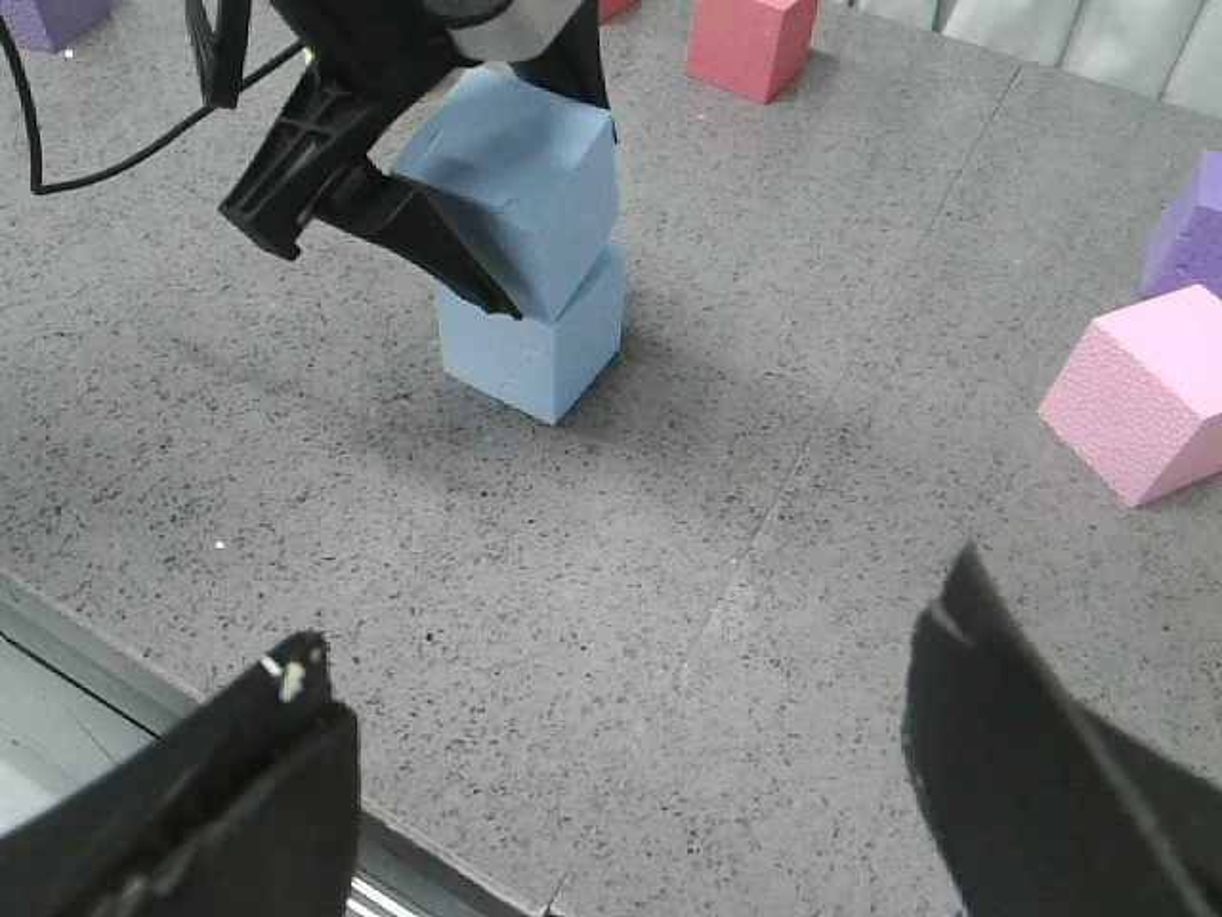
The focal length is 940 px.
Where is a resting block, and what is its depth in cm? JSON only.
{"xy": [1135, 400], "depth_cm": 38.8}
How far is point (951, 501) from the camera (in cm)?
40.2
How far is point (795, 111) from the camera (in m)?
0.595
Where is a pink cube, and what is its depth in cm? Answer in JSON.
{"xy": [749, 46], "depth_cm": 57.8}
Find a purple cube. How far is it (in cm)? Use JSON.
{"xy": [44, 33], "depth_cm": 57.5}
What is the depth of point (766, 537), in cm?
38.3
